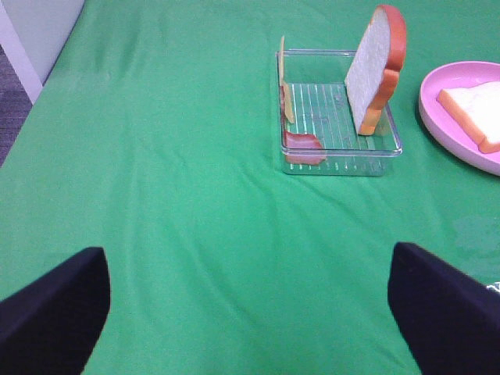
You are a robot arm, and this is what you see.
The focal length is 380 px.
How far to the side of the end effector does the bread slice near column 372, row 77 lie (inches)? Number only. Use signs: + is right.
6.0
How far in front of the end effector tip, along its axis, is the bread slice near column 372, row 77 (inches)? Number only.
14.5
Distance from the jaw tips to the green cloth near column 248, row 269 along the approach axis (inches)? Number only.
8.7
